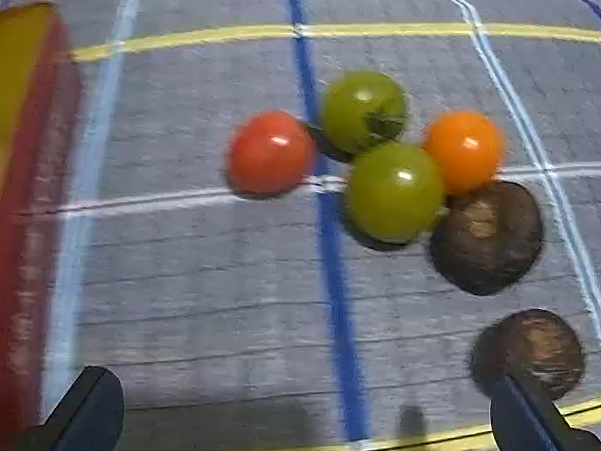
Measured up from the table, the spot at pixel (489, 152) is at 0.027 m.
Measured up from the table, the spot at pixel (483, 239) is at 0.021 m.
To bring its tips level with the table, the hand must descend 0.043 m.
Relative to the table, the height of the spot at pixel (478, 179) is 0.021 m.
